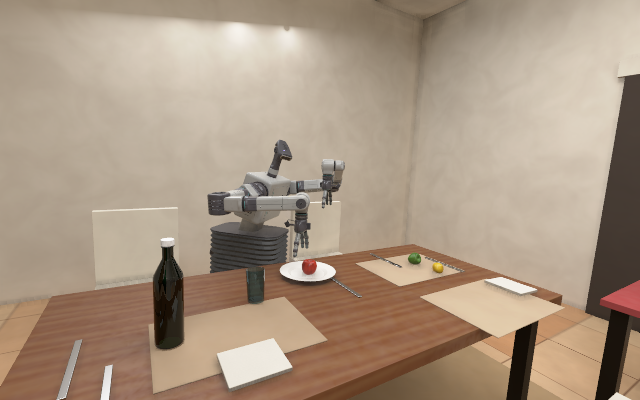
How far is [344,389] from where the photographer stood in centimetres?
75.5

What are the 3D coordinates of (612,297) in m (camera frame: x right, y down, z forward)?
(1.309, 0.436, 1.382)

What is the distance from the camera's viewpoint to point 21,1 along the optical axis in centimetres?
229.0

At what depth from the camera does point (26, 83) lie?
2364mm

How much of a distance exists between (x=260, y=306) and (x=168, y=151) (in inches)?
92.18

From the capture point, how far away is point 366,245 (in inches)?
170.82

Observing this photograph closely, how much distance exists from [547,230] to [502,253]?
53.4 centimetres

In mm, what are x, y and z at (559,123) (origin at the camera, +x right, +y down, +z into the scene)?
(2292, -732, 2956)

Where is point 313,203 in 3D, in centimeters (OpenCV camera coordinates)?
(-5.4, 2.9, 255.0)

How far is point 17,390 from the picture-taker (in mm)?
684

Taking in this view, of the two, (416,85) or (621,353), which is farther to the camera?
(416,85)

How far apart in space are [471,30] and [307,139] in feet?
7.739

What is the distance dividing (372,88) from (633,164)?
2661 millimetres

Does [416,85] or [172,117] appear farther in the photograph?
[416,85]

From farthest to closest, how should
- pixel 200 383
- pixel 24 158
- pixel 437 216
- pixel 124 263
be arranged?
pixel 437 216 > pixel 24 158 > pixel 124 263 > pixel 200 383

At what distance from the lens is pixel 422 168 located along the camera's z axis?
14.402ft

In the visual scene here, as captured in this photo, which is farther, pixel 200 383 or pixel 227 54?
pixel 227 54

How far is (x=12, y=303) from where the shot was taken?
2.501 metres

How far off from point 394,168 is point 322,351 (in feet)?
12.437

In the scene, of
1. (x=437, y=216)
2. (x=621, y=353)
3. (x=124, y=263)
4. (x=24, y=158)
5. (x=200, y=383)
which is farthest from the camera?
(x=437, y=216)

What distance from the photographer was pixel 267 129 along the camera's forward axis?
3379mm

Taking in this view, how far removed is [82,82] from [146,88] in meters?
0.459

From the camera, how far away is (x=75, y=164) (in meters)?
2.582
